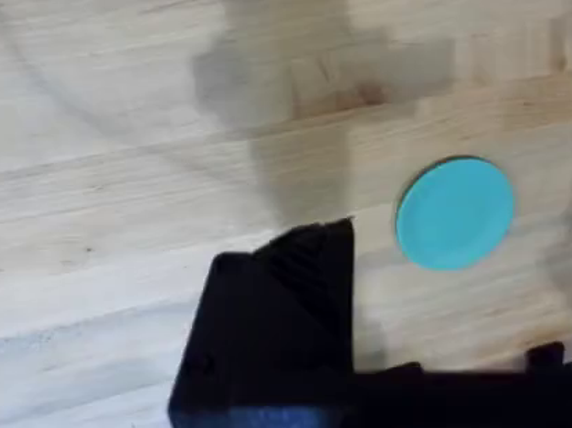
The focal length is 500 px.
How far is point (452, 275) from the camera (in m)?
0.503
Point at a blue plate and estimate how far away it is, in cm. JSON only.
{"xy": [458, 203], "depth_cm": 46.2}
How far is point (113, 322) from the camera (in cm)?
43.2
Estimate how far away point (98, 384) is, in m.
0.455
